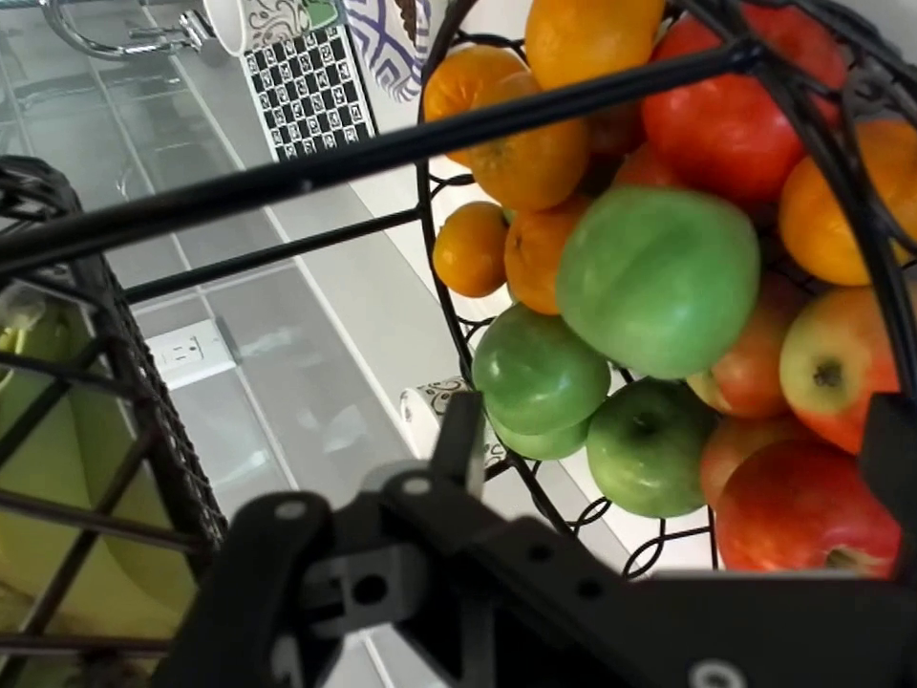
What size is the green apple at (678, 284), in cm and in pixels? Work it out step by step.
True size ≈ 6.9 cm
Edges: (568, 242), (750, 312)
Apparent size = sqrt((750 - 568)^2 + (312 - 242)^2) = 195 px
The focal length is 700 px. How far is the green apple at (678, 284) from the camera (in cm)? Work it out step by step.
Depth = focal length * true size / apparent size = 700 * 6.9 / 195 = 24.8 cm
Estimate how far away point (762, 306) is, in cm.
27.6
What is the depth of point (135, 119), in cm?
100.2
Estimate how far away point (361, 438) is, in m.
0.68
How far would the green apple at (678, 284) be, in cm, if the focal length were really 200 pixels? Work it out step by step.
Depth = focal length * true size / apparent size = 200 * 6.9 / 195 = 7.1 cm
